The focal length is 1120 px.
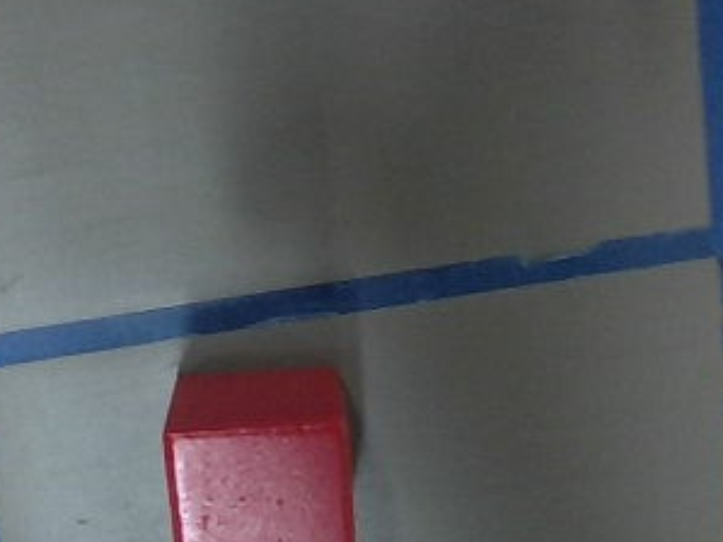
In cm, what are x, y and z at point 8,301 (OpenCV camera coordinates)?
(-10.2, 0.9, 32.0)

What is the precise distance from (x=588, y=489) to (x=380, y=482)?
0.065 m

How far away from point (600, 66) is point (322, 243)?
9.2cm

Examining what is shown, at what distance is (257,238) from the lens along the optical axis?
0.323 meters

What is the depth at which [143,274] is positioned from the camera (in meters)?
0.323

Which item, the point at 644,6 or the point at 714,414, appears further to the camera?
the point at 714,414

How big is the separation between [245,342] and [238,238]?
3.1 centimetres

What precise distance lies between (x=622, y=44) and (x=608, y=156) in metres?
0.030

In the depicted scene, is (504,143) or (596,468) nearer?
(504,143)

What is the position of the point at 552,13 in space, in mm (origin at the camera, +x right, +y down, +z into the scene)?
(52, -70, 317)

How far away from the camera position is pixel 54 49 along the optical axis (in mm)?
307

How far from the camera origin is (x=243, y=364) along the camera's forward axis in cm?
33.1

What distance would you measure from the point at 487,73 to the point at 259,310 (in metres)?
0.093

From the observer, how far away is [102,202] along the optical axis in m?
0.317

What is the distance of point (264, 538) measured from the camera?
290 mm

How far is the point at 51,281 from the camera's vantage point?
0.320 m

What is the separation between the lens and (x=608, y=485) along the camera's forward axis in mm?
349

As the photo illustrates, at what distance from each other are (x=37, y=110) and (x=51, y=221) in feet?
0.101

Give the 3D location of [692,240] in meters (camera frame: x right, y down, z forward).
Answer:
(0.097, -0.008, 0.334)

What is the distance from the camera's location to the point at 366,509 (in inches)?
13.55
